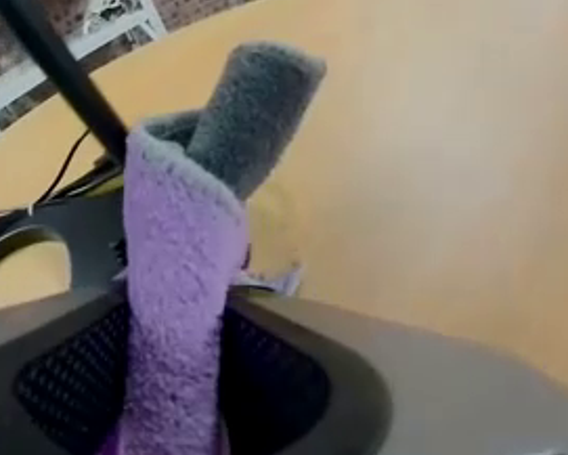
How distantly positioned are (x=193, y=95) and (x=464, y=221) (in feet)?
0.71

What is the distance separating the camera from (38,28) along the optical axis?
0.05 meters

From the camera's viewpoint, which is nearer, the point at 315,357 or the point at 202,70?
the point at 315,357

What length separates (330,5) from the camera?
0.30m

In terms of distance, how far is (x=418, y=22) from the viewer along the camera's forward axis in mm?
229

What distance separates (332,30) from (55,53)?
0.26m

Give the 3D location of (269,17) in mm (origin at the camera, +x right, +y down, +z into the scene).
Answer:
(-4, -239, 320)

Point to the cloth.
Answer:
[181,288]

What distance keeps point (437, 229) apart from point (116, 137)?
12.0cm

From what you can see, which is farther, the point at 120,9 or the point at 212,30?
the point at 120,9

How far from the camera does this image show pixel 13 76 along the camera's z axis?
1051 millimetres

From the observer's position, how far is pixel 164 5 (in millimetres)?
1614

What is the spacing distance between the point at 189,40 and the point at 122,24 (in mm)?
1138

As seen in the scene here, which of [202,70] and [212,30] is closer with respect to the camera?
[202,70]

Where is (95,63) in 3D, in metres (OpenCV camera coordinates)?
(-1.159, -0.997, 1.548)

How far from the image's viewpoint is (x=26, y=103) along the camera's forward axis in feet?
4.67

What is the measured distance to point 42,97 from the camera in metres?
1.48

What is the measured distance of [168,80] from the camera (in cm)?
27.9
